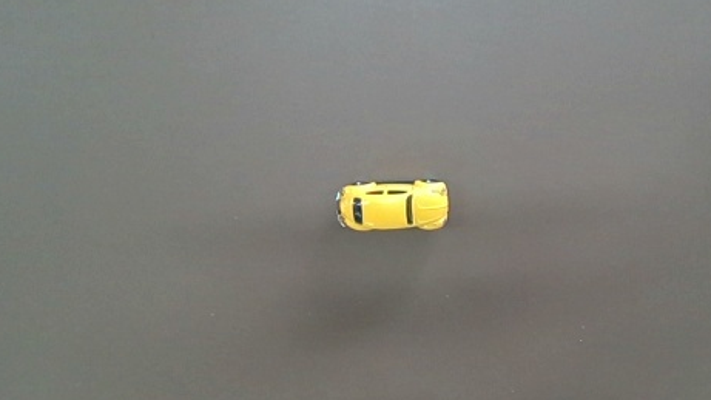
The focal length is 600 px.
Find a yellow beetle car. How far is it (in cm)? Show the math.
Position in the image: (390, 204)
Endpoints: (337, 206), (448, 204)
Size in the image = sqrt((448 - 337)**2 + (206 - 204)**2) = 111 px
Real size ~ 10.8 cm
Depth = focal length * real size / size in the image = 600 * 10.8 / 111 = 58.4 cm
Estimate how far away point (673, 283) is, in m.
0.623
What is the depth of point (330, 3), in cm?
55.8
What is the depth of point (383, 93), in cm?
57.9
